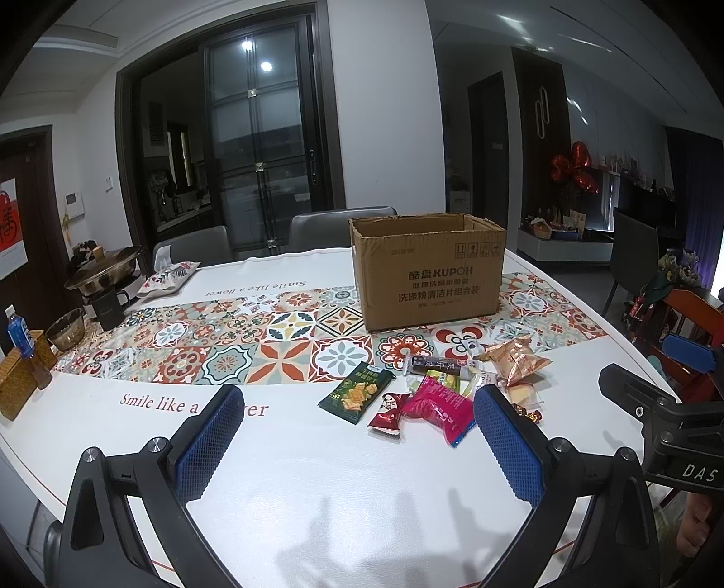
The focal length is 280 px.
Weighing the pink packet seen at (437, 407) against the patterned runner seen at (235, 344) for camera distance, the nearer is the pink packet.
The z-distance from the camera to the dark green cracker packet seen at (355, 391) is 12.4 inches.
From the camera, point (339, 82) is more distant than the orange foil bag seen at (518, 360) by 33.9 inches.
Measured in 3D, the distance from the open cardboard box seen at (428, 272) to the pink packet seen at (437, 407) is 7.9 inches.
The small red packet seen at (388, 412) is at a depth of 10.8 inches.
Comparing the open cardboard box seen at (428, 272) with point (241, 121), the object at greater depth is point (241, 121).
